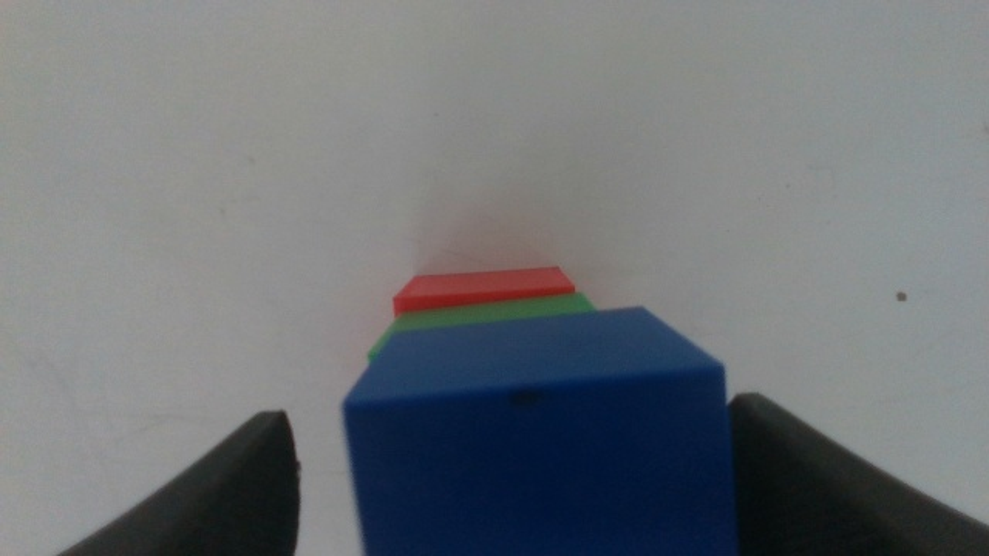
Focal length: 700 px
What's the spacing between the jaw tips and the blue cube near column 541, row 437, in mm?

14mm.

